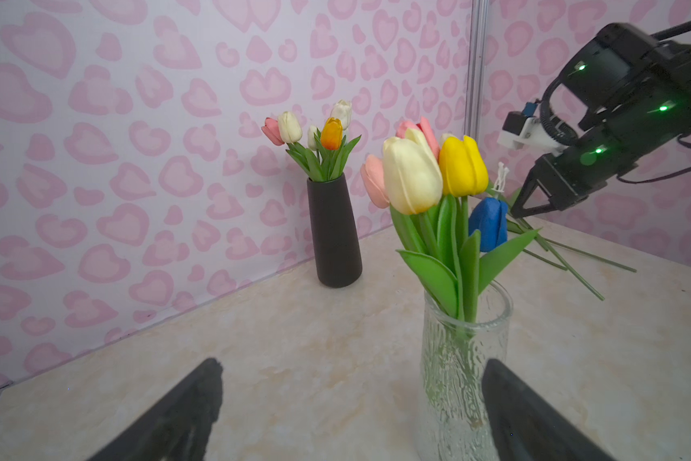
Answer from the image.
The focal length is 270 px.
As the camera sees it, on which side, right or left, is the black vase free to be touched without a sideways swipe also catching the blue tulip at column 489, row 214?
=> left
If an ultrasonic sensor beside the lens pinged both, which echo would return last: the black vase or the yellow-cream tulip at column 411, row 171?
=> the black vase
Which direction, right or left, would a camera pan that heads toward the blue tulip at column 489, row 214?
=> right
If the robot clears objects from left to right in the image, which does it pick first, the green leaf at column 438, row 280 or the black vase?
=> the black vase
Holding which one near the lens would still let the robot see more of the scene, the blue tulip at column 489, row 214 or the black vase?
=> the blue tulip
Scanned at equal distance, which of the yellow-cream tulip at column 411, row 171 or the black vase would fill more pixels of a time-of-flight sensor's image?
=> the black vase
